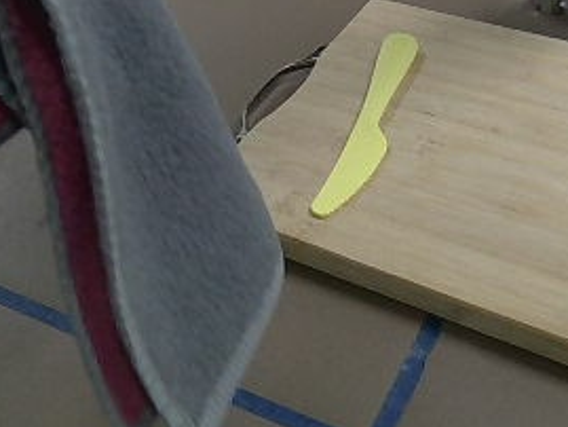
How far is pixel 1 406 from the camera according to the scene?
0.445 meters

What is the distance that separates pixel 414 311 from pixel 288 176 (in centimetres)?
10.6

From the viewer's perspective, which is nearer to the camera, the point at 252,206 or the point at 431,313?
the point at 252,206

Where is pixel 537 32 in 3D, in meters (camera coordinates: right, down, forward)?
(0.165, -0.119, 0.658)

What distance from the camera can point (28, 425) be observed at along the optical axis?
0.437 m

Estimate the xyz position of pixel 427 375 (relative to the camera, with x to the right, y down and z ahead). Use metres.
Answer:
(0.065, 0.074, 0.459)

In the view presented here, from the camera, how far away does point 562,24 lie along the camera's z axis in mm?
664

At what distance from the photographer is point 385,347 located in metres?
0.470

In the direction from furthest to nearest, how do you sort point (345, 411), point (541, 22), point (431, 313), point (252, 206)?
point (541, 22), point (431, 313), point (345, 411), point (252, 206)

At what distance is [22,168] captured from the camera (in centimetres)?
57.4

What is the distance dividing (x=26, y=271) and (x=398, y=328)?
0.195 m

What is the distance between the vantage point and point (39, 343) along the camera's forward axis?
1.553ft

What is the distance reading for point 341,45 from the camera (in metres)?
0.635

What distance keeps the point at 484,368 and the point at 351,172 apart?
0.133 metres

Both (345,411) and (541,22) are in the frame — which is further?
(541,22)

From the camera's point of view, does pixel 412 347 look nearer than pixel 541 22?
Yes

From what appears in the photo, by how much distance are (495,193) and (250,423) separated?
0.186 m

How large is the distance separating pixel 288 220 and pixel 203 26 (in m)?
0.226

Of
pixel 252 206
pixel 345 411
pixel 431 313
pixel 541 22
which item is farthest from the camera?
pixel 541 22

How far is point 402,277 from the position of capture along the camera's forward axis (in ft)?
1.584

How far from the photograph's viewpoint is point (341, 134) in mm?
566

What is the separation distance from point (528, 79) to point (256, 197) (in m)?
0.358

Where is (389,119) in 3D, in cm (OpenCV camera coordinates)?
(6.1, -5.5, 57.5)
